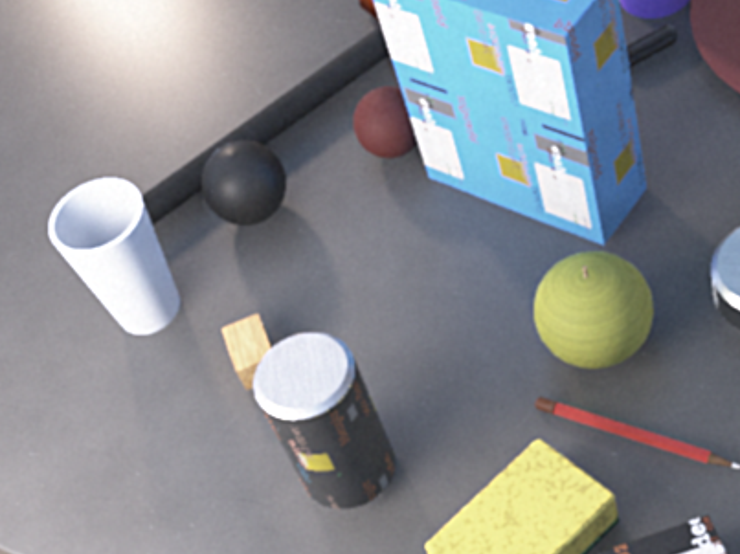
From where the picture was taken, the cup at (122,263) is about 43.2 inches away.
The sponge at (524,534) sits 37.3 inches from the camera.
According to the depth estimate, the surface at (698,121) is 46.0 inches from the camera.
